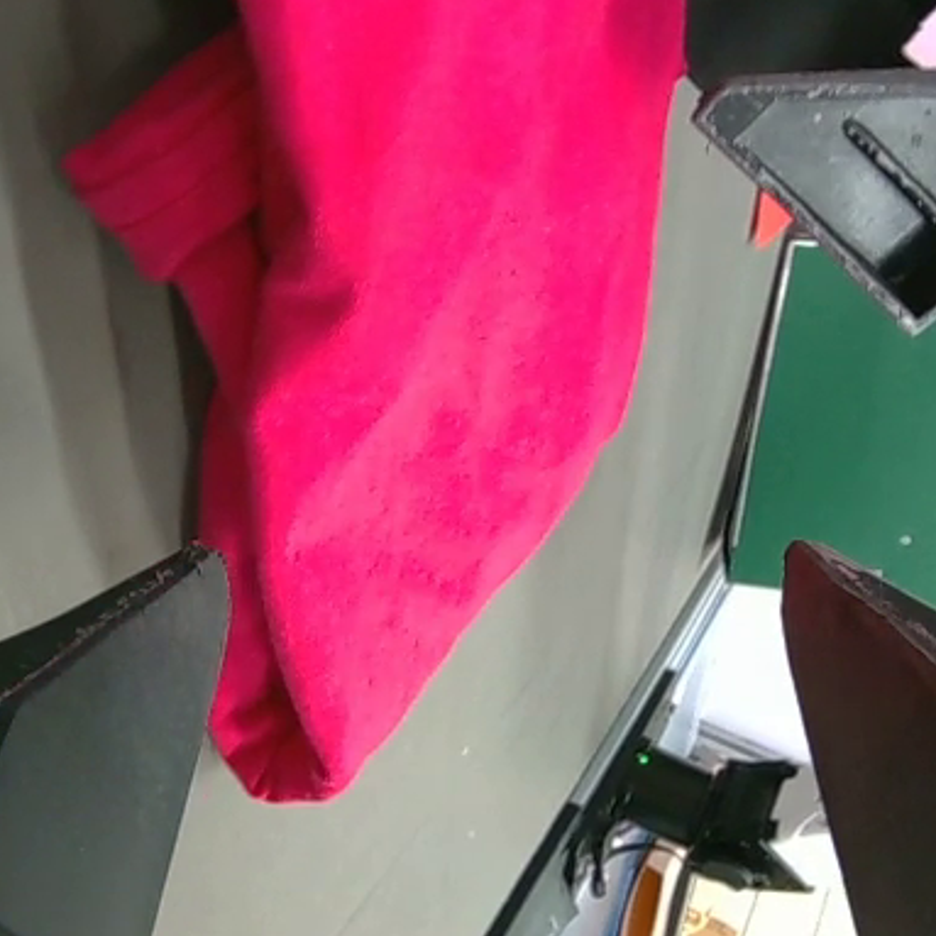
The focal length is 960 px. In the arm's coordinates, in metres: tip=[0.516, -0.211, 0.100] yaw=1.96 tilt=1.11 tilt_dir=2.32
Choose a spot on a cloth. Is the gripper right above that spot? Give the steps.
Cloth: pixel (392, 186)
Spot straight below the gripper: (251, 483)
Gap right in the picture ~ 0.036 m
Gap up in the picture ~ 0.045 m
Picture right, in the arm's axes = (cos(yaw), sin(yaw)) = (cos(1.96), sin(1.96)) = (-0.379, 0.925)
Picture up, in the arm's axes = (-sin(yaw), cos(yaw)) = (-0.925, -0.379)
Move = gap right * picture right + gap up * picture up = 0.036 * (-0.379, 0.925) + 0.045 * (-0.925, -0.379) = (-0.055, 0.016) m
Target = tip + move = (0.516, -0.211) + (-0.055, 0.016) = (0.461, -0.195) m
Distance to move = sqrt((-0.055)**2 + 0.016**2) = 0.057 m
Lined up (within 0.02 m)? 0.057 >= 0.02, so no
